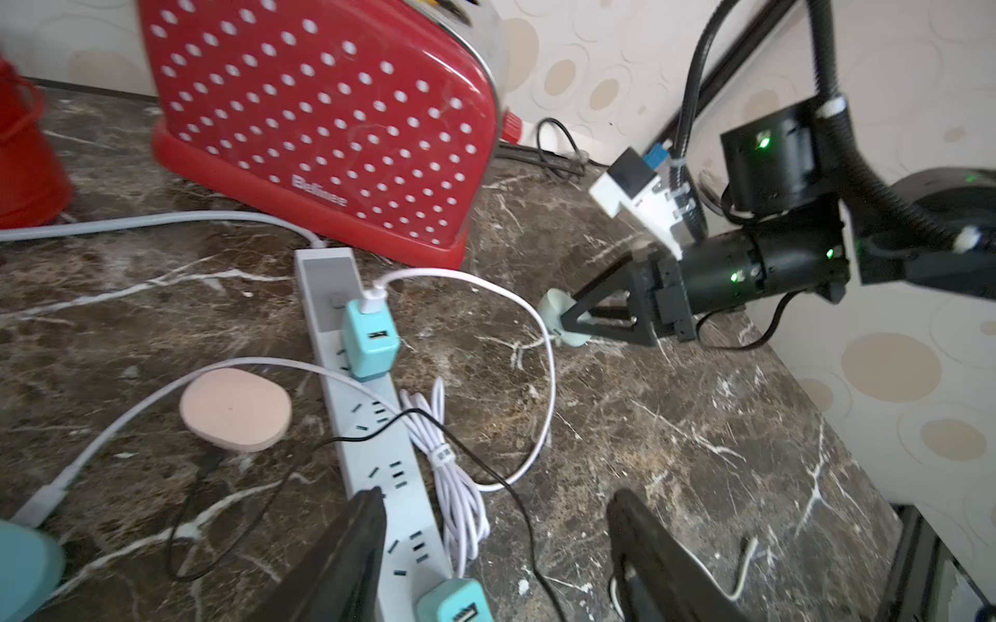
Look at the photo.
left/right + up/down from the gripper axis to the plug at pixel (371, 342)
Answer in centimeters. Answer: left: 7.8 cm; down: 3.0 cm
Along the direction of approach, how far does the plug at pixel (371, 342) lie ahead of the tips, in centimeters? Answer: 12.8 cm
